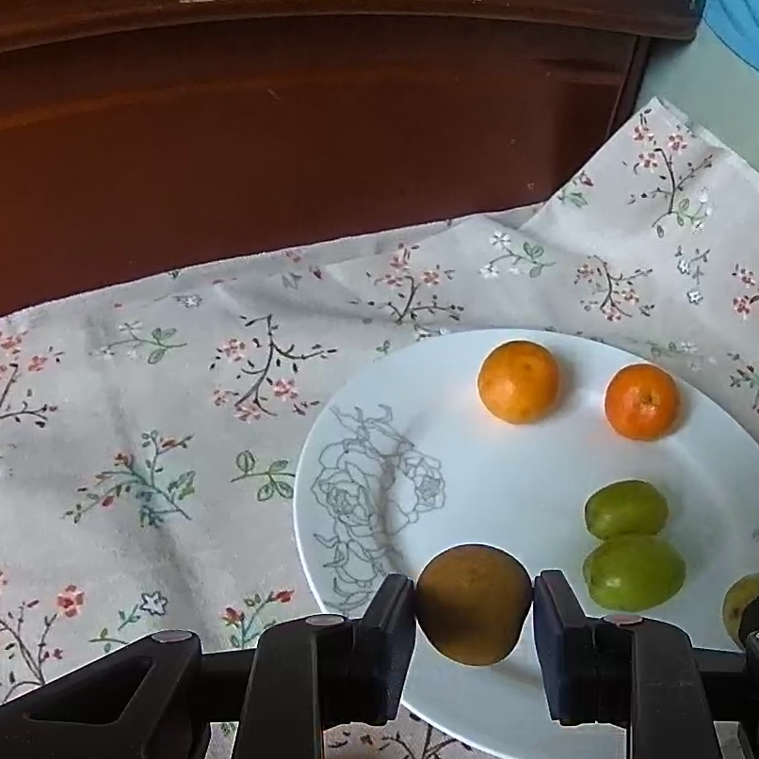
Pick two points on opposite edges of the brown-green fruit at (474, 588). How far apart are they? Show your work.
Actual span ≈ 2.7 cm
Edge pixels: (451, 661), (489, 546)
Span in the image = √((489 − 451)² + (661 − 546)²) = 121 px
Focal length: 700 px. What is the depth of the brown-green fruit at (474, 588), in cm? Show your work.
Depth = focal length × actual span ÷ span in the image = 700 × 2.7 ÷ 121 = 15.6 cm
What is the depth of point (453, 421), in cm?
29.0
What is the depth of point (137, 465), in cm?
24.5
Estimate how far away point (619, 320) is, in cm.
37.5
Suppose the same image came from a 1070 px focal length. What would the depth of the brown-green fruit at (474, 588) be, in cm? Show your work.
Depth = focal length × actual span ÷ span in the image = 1070 × 2.7 ÷ 121 = 23.9 cm
